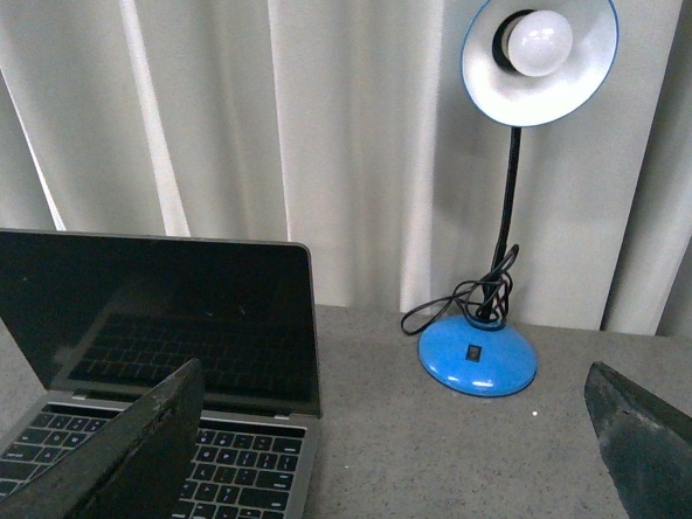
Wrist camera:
Question: Locate the frosted white bulb and estimate the distance from the camera (centimetres).
Answer: (537,42), 36.3 cm

Question: Where in the image do you see the small black switch, and how far from the camera (in centimetres)?
Answer: (475,352), 52.4 cm

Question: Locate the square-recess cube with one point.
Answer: I'd need a view that shows the square-recess cube, and this one doesn't.

Question: distance between the spot at pixel (414,457) and the thin black gooseneck stem @ (510,193) (centimetres)?
Answer: In the real scene, the spot at pixel (414,457) and the thin black gooseneck stem @ (510,193) are separated by 28.9 cm, point to point.

Question: Where along the depth axis is the spot at pixel (405,52), counting from the camera (centimetres)?
Answer: From the lens, the spot at pixel (405,52) is about 50.7 cm away.

